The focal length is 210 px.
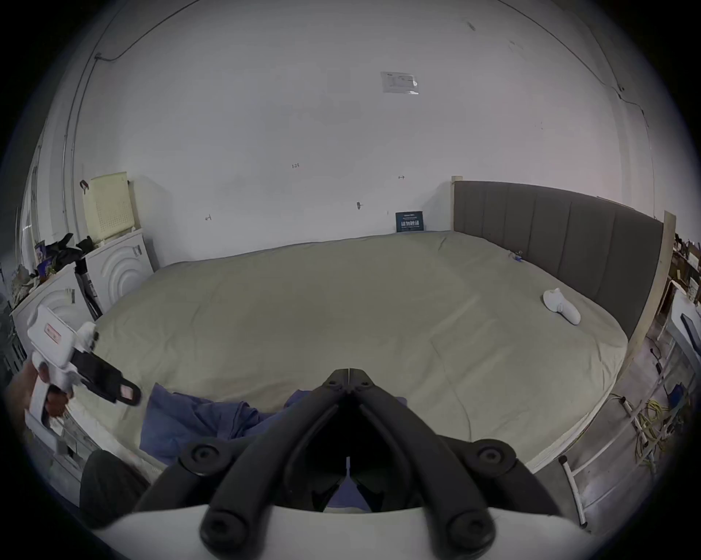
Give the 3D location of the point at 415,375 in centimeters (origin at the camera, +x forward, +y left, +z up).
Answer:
(31.2, -10.9, -15.8)

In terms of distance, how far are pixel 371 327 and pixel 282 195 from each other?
3.329 ft

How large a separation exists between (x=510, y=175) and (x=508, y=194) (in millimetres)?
842

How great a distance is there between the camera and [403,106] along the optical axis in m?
0.928

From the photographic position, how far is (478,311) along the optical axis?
42.7cm

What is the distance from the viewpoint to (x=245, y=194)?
1094mm

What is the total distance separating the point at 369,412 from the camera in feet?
0.229

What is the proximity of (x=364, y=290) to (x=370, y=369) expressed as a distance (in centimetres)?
28.5

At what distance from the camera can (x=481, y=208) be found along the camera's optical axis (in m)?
0.843

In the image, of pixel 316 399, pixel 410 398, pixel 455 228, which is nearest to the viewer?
pixel 316 399

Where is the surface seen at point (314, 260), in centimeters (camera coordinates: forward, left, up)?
(88.7, 15.7, 8.7)

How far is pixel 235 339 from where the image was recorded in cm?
42.7

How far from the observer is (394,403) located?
0.073 metres

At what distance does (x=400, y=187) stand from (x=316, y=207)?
0.515m

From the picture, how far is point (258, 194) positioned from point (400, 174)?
857mm

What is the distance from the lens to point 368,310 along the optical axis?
49.6cm

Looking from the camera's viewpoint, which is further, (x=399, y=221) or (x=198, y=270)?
(x=399, y=221)

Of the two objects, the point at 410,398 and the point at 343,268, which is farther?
the point at 343,268

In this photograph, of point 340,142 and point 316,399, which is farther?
point 340,142

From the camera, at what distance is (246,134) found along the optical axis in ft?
3.080

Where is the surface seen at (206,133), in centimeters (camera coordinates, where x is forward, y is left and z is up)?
(89.1, 92.0, 93.9)

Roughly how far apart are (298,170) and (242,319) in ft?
3.075

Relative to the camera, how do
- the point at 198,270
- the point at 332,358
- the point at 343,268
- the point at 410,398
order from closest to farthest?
the point at 410,398 → the point at 332,358 → the point at 343,268 → the point at 198,270
